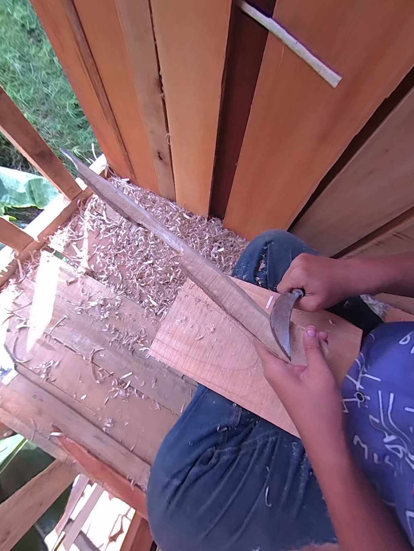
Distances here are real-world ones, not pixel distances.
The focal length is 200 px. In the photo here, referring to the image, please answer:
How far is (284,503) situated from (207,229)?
583 mm

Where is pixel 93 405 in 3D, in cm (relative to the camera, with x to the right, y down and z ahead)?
(-27.1, 31.2, 47.3)

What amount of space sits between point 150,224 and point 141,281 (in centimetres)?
33.9

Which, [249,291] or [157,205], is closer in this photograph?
[249,291]

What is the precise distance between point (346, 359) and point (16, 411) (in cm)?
69.3

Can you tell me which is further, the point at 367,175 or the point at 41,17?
the point at 41,17

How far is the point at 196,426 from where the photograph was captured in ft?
0.99

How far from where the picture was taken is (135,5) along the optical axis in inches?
11.00

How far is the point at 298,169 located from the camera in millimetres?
370

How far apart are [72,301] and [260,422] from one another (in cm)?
53.5

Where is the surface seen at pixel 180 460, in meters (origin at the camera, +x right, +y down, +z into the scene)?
(-0.037, 0.257, 0.274)

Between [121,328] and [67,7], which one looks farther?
[121,328]

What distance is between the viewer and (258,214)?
0.51 meters

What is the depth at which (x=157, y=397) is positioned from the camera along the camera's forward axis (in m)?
0.49

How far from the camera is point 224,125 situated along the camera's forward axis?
39.4 cm

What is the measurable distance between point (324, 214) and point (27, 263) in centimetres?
77.3

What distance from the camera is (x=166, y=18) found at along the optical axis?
272 millimetres

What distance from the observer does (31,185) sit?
1.22 m

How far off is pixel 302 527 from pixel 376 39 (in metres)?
0.60

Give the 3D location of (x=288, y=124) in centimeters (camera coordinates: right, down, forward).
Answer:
(12.8, -23.8, 31.0)

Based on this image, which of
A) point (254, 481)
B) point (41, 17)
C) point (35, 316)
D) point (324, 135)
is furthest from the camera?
point (35, 316)

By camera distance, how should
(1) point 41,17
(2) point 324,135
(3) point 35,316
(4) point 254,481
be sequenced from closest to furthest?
(4) point 254,481, (2) point 324,135, (1) point 41,17, (3) point 35,316

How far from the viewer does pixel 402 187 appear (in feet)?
1.00
